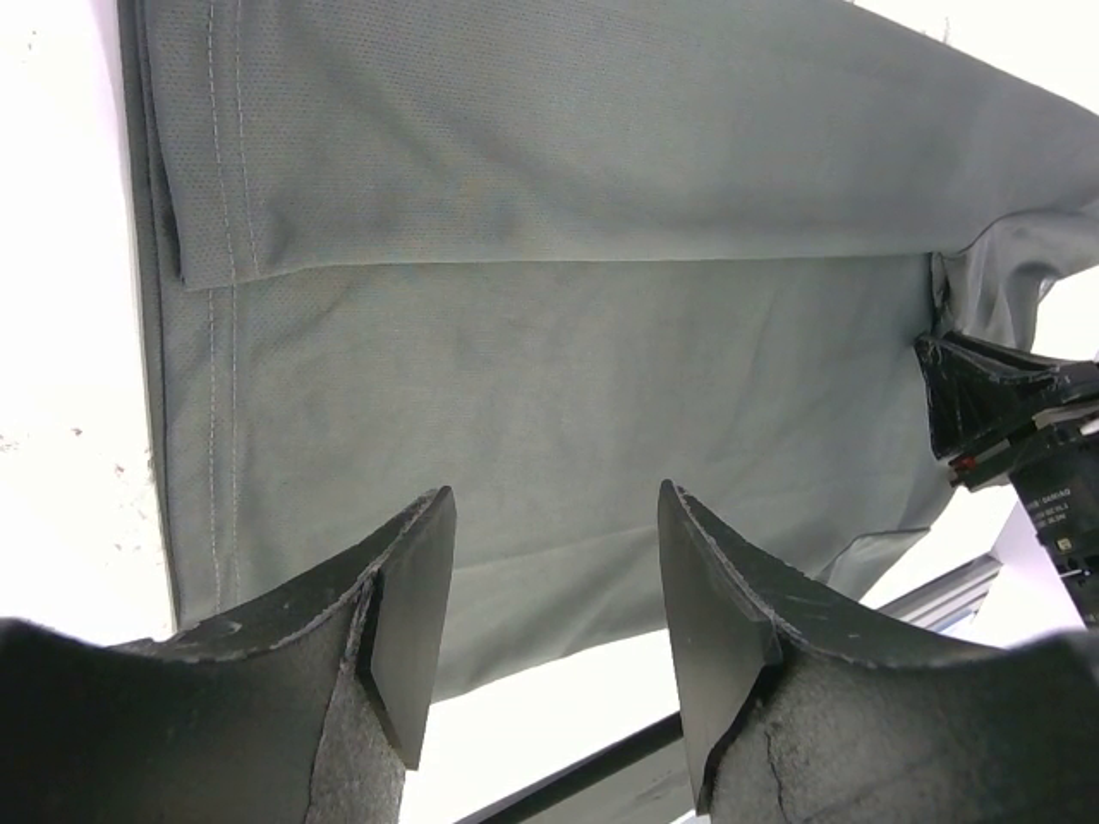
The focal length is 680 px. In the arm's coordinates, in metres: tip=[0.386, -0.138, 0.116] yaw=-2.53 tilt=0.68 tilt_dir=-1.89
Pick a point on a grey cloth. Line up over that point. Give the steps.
Grey cloth: at (546, 258)
Going straight down, the gripper lands at: (386, 347)
Gap right in the image ≈ 0.062 m
Gap up in the image ≈ 0.021 m
Image right, in the arm's axes = (cos(yaw), sin(yaw)) = (cos(-2.53), sin(-2.53)) = (-0.819, -0.574)
Image up, in the arm's axes = (-sin(yaw), cos(yaw)) = (0.574, -0.819)
Move = gap right × image right + gap up × image up = 0.062 × (-0.819, -0.574) + 0.021 × (0.574, -0.819) = (-0.039, -0.053) m
Goal = tip + move = (0.386, -0.138) + (-0.039, -0.053) = (0.347, -0.191) m
Distance to move = √((-0.039)² + (-0.053)²) = 0.066 m
Lined up before the move (within 0.02 m)? 0.066 ≥ 0.02, so no
